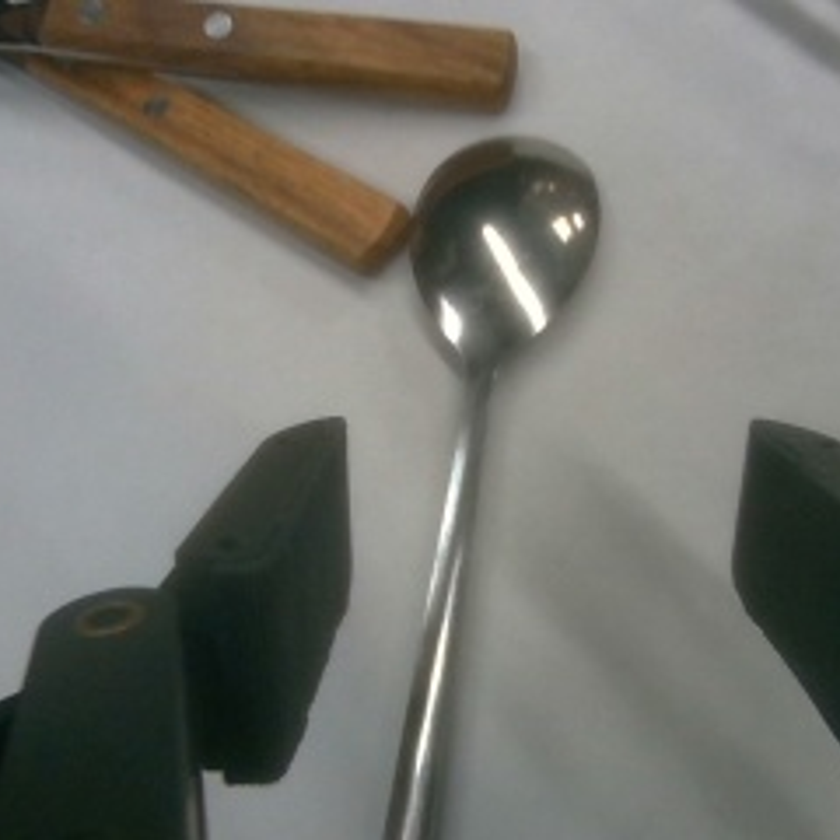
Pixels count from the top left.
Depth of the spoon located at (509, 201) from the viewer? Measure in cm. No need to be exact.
15
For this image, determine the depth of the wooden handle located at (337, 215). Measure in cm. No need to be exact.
15
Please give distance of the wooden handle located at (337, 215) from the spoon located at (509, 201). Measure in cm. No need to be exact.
3
